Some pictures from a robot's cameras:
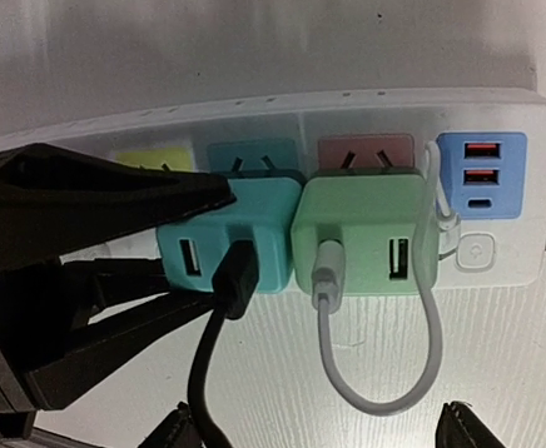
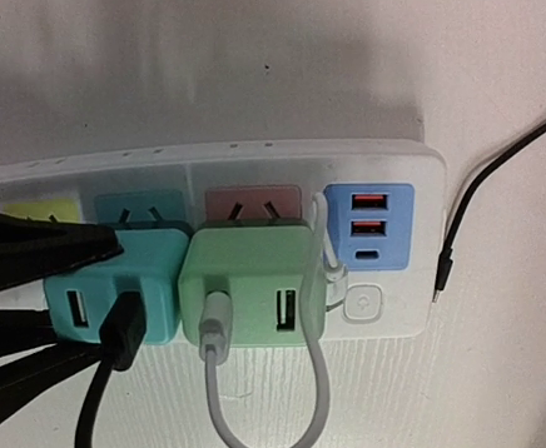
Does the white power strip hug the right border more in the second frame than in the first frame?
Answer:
no
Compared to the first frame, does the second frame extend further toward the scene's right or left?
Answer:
right
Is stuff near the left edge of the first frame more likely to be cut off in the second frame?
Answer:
yes
